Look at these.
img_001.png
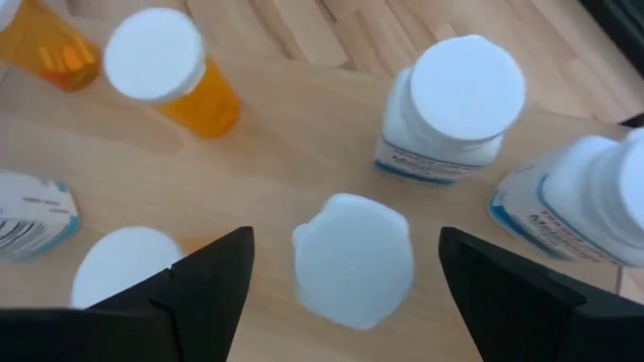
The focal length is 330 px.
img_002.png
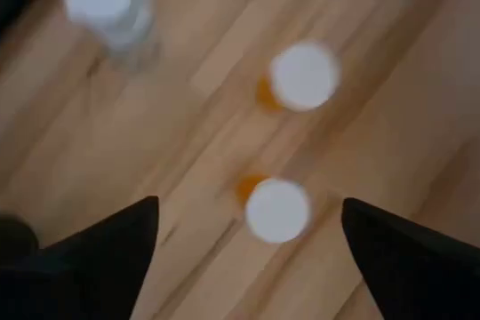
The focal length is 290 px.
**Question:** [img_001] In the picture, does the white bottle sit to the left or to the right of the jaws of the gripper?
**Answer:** Left

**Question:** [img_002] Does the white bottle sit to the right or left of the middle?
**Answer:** Left

